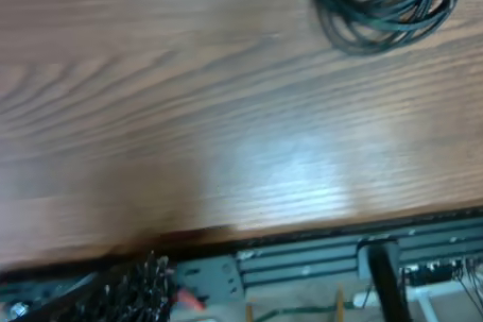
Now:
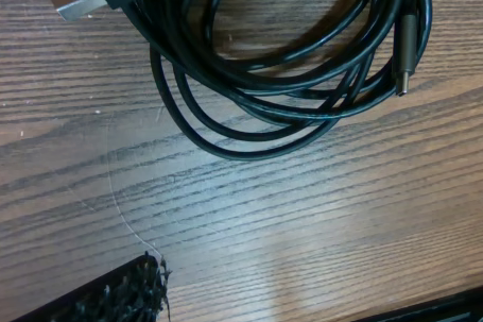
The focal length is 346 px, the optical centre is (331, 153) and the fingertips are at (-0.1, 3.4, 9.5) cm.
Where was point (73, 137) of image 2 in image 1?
[261, 52]
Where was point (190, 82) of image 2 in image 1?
[333, 16]
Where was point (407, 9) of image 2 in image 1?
out of view
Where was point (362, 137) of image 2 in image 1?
[426, 59]
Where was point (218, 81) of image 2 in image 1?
[351, 8]
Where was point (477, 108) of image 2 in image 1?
out of view
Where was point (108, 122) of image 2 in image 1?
[280, 43]
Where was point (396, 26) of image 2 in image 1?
out of view
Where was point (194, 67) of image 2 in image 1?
[341, 2]
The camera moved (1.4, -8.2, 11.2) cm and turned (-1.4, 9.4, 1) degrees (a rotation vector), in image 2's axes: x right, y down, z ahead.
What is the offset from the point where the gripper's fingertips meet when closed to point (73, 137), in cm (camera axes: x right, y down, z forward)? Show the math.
Same point in image 1: (261, 52)
Lens distortion: small
Corrected for the turn = (261, 52) rotated by (1.4, -9.4, -1) degrees = (197, 39)
Disparity in x = 197 - 73 = 124 px
Pixels from centre = 197 - 331 = -134 px
Depth = (focal length * move right - pixels from centre * move ahead) / disparity = (346 * 1.4 - (-134) * 11.2) / 124 = (484.4 - (-1500.8)) / 124 = 1985.2 / 124 = 16.0 cm
Right of the camera: about -12.1 cm
Down from the camera: about -0.8 cm
Offset = (right, down, depth) - fingertips = (-12.1, -0.8, 16.0) - (-0.1, 3.4, 9.5) = (-12.0, -4.2, 6.5) cm
Would the fingertips close on that exact spot? no
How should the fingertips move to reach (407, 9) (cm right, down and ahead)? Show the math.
Same point in image 1: out of view, so can't triangulate
Depth: about 12.6 cm
Right of the camera = (x - centre x) * depth / focal length = (407 - 331) * 12.6 / 346 = 2.8 cm
Down from the camera = (y - centre y) * depth / focal length = (9 - 153) * 12.6 / 346 = -5.2 cm
Offset = (right, down, depth) - fingertips = (2.8, -5.2, 12.6) - (-0.1, 3.4, 9.5) = (2.9, -8.6, 3.1) cm
Would the fingertips close on that exact spot? no
